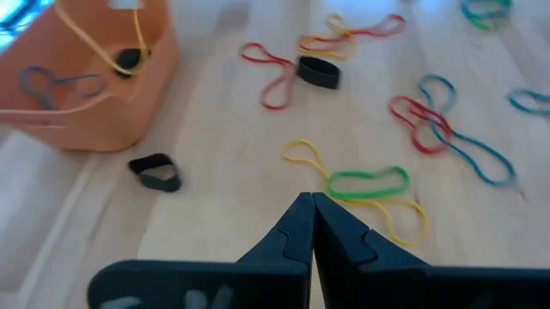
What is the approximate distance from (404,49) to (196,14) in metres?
0.312

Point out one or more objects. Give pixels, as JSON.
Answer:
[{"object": "grey-blue band", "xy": [51, 83]}, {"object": "black band", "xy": [127, 58]}]

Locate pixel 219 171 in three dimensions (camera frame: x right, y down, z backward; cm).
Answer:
(-5.7, 1.3, -27.3)

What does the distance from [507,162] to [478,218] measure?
68 mm

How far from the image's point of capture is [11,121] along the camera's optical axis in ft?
0.809

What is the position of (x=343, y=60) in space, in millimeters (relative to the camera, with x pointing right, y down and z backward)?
(82, -121, -346)

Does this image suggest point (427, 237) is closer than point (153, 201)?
Yes

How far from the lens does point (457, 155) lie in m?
0.260

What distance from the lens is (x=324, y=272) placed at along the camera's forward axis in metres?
0.085

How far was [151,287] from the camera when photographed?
3.6cm

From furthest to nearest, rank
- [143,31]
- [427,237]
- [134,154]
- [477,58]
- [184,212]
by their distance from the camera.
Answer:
1. [143,31]
2. [477,58]
3. [134,154]
4. [184,212]
5. [427,237]

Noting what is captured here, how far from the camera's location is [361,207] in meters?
0.241

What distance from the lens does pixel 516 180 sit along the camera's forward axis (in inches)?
9.51

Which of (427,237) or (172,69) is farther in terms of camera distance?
(172,69)

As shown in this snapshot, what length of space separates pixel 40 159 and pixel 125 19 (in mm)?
204

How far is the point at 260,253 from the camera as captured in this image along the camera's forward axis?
6.1 centimetres

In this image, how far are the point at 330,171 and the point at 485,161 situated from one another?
0.143 meters

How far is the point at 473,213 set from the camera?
229 millimetres
